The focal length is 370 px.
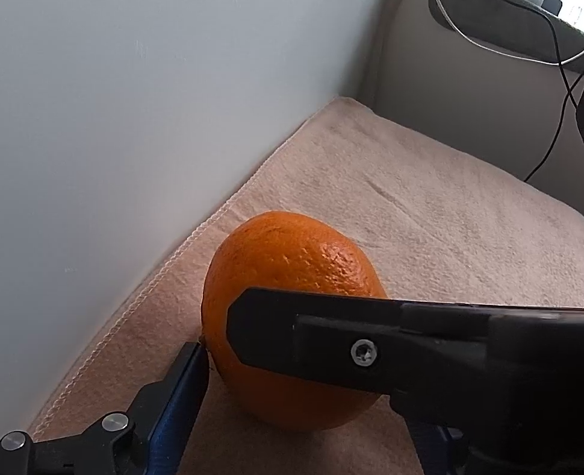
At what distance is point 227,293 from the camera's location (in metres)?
0.103

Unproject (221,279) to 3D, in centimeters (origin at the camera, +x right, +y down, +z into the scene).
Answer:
(-2.0, 1.2, 10.5)

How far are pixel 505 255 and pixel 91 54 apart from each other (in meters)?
0.260

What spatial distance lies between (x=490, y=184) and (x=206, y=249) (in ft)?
0.866

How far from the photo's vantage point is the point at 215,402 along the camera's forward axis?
0.403ft

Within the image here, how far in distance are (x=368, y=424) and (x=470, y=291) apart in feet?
0.353

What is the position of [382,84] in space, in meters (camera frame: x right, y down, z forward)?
(0.124, -0.213, 0.472)

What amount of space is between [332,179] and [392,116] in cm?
29.8

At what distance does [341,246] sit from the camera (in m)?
0.109

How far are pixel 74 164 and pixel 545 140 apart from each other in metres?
0.521

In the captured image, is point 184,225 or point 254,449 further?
point 184,225

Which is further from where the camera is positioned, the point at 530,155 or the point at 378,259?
the point at 530,155

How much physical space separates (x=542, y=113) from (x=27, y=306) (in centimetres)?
53.7

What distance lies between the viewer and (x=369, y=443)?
12.2 cm

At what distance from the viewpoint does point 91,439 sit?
0.210 ft

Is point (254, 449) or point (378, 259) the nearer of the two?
point (254, 449)

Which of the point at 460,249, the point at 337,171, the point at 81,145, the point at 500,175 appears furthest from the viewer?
the point at 500,175

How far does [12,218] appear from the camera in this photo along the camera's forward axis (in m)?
0.071

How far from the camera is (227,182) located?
0.655 ft

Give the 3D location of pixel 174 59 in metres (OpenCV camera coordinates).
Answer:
(-0.039, -0.059, 0.108)

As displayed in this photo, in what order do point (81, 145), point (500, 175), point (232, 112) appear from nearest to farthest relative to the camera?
point (81, 145) < point (232, 112) < point (500, 175)

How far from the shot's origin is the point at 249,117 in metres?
0.189

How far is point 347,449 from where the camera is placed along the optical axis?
0.119 metres
